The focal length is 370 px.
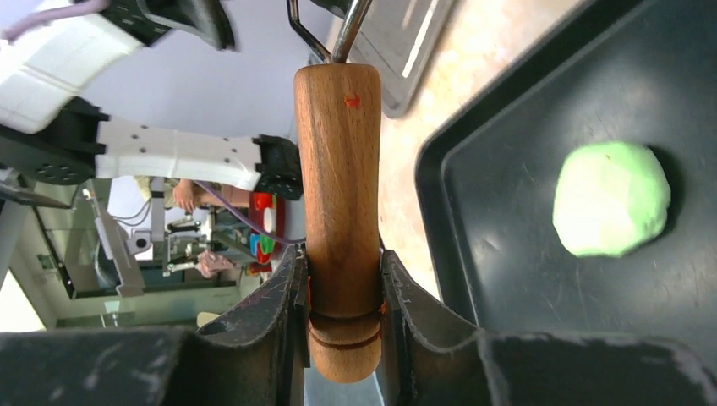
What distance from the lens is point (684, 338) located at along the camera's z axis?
0.643ft

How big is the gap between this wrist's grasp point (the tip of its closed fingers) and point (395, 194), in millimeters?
330

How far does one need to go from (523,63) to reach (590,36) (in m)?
0.04

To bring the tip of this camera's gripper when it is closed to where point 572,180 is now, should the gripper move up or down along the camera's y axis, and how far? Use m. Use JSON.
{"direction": "up", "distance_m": 0.036}

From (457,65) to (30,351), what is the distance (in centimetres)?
38.4

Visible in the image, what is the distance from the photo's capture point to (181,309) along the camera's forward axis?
209.84 inches

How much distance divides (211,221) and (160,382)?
3.32 metres

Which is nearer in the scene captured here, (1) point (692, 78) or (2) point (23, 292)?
(1) point (692, 78)

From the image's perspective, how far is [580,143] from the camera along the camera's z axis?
9.77 inches

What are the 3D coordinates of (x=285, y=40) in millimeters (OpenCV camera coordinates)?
(-148, -333, 734)

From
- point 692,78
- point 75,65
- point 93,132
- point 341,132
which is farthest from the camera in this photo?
point 93,132

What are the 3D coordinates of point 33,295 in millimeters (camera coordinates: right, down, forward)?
(-4050, 1119, 4494)

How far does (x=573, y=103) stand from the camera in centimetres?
25.3

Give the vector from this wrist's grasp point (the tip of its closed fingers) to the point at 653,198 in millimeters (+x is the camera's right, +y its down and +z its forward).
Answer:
(162, -24, 45)

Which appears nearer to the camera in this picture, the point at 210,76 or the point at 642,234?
the point at 642,234

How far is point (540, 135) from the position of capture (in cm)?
27.6

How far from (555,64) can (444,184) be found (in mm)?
153

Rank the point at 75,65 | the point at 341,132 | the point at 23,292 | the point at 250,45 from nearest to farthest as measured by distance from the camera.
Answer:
the point at 341,132 < the point at 75,65 < the point at 250,45 < the point at 23,292

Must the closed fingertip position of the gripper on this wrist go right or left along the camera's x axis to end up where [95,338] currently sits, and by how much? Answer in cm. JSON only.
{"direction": "left", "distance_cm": 2.1}

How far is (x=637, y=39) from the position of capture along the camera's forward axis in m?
0.22

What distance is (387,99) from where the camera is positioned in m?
0.48

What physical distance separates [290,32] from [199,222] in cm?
281.5

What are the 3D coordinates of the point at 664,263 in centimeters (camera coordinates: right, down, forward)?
(17.3, 3.3, 20.4)

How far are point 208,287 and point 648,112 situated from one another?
604.0 cm

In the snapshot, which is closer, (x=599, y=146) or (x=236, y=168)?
(x=599, y=146)

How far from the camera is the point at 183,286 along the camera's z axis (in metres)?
5.49

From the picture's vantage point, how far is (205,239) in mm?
3326
